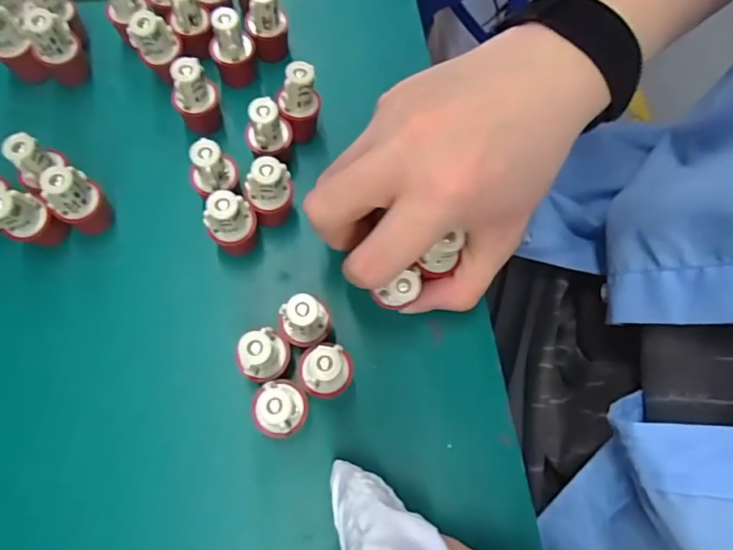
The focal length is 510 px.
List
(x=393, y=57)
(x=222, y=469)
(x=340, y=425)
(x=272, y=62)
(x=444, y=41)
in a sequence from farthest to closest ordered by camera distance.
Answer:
1. (x=444, y=41)
2. (x=222, y=469)
3. (x=393, y=57)
4. (x=272, y=62)
5. (x=340, y=425)

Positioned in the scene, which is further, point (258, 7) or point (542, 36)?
point (258, 7)

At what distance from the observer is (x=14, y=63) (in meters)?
0.267

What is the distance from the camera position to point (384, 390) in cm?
26.3

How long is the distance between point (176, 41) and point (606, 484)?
34.1cm

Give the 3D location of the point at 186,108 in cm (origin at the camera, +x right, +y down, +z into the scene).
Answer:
(-9.3, -8.6, 25.9)

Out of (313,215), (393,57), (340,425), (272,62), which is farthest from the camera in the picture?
(393,57)

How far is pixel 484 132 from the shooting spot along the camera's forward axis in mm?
197

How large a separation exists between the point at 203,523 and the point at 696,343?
0.397 metres

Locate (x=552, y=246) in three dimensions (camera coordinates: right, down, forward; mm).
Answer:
(125, -20, 351)

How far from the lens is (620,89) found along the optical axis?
0.756ft

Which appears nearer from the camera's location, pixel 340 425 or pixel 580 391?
pixel 340 425

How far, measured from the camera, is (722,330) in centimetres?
23.8

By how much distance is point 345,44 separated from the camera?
330mm

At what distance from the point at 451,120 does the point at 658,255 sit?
135 mm

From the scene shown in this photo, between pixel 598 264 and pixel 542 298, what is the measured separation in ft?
0.135

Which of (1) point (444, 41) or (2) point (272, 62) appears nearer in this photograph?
(2) point (272, 62)

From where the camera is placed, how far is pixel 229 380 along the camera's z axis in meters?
0.525

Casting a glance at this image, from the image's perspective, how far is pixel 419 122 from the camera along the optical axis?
19.9 centimetres

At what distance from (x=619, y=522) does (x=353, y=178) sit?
0.248 m

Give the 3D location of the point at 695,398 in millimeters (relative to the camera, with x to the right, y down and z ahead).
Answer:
(154, 58, 249)

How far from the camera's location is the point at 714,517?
0.201 meters

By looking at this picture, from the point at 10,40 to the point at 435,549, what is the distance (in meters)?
0.311
